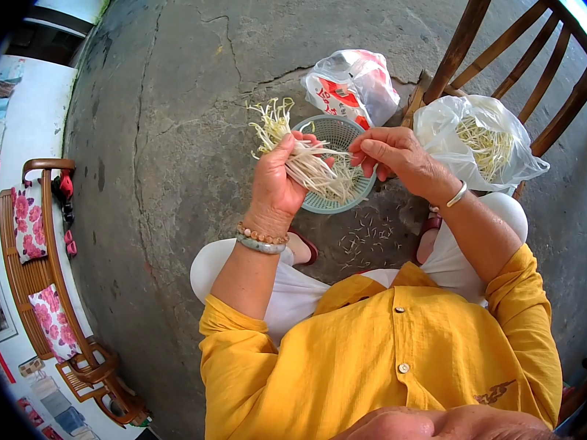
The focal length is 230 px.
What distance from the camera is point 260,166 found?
0.264 m

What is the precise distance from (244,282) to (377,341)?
0.601 feet

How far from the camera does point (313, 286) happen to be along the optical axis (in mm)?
434

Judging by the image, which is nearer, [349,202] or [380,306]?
[380,306]

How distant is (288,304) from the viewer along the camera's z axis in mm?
385

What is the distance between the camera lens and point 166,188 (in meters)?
0.855

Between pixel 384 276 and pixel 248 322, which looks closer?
pixel 248 322

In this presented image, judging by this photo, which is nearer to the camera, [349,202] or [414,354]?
[414,354]

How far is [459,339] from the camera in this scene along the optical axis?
179 mm

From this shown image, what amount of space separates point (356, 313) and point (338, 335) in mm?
39

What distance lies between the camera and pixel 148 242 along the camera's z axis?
3.002 feet

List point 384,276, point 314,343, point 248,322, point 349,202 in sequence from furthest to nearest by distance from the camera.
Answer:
1. point 349,202
2. point 384,276
3. point 248,322
4. point 314,343

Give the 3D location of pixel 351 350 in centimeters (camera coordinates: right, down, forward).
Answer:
(6.3, 14.8, 21.8)

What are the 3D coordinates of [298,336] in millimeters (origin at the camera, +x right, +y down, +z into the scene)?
(4, 149, 262)

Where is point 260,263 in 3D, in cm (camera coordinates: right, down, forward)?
(-4.3, 5.6, 28.9)

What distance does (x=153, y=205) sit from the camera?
2.892 feet

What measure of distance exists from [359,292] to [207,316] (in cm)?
25.0

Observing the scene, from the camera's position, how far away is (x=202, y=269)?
13.38 inches

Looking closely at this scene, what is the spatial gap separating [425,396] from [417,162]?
0.837 feet

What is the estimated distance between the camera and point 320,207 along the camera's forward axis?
2.075 feet

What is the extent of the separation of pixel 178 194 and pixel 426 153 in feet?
2.905

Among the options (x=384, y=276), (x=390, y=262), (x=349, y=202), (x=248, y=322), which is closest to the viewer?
(x=248, y=322)

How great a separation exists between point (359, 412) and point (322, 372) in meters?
0.065
